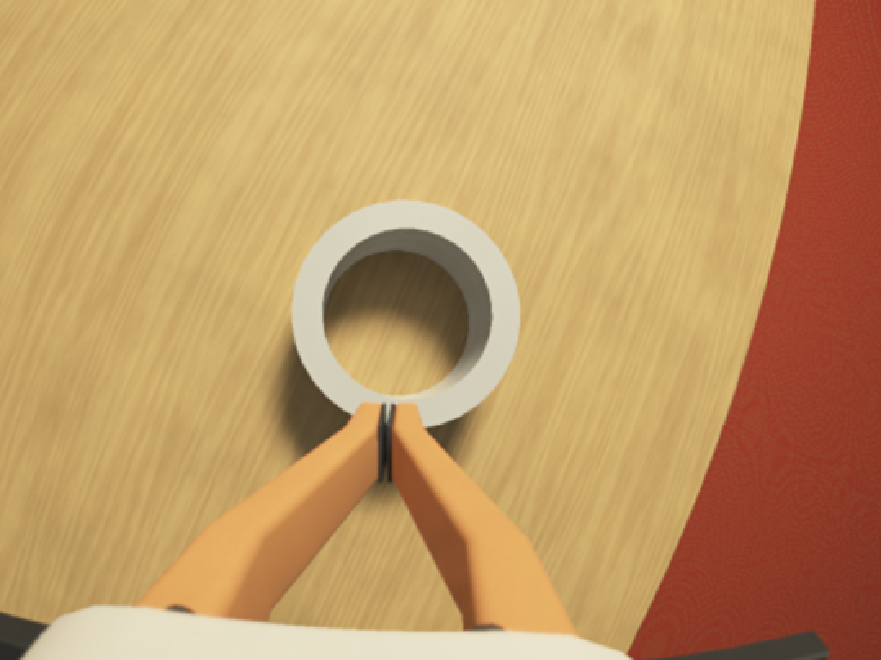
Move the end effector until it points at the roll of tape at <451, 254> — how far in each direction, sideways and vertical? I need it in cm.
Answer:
2.2cm to the right, 3.8cm up
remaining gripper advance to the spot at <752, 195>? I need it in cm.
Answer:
20.7cm
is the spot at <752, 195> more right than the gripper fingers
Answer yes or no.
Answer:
Yes
